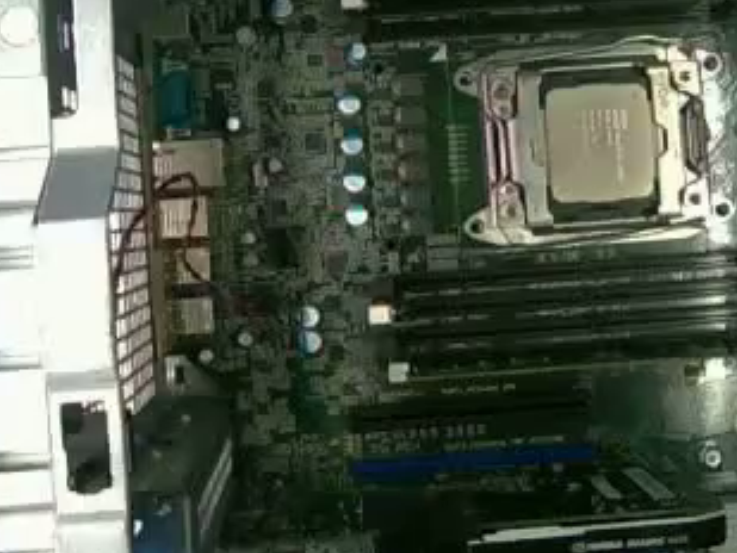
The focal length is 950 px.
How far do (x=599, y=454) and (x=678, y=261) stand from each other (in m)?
0.078

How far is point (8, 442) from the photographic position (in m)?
0.376

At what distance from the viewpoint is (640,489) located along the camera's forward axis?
31.3 centimetres

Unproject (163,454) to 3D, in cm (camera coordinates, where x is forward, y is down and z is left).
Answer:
(27.8, 5.1, 5.9)

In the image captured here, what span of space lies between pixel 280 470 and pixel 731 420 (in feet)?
0.564

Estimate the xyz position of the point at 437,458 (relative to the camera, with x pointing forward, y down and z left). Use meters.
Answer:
(0.359, 0.067, -0.026)

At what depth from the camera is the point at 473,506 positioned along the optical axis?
313mm

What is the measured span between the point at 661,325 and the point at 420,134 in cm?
11.6

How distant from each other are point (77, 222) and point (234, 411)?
168 millimetres

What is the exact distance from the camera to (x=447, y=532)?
0.499 feet

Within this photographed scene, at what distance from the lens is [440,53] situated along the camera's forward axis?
0.352 m

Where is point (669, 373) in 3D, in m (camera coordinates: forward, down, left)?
(0.364, 0.036, -0.114)

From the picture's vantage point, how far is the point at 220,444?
0.326 meters

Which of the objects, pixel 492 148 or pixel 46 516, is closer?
pixel 492 148

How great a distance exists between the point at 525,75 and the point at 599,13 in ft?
0.126

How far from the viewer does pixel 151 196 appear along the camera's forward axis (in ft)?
1.042

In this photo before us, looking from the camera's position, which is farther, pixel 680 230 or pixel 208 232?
pixel 680 230

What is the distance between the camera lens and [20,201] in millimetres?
371

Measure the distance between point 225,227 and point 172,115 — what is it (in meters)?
0.046

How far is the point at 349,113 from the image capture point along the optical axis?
35.0 centimetres
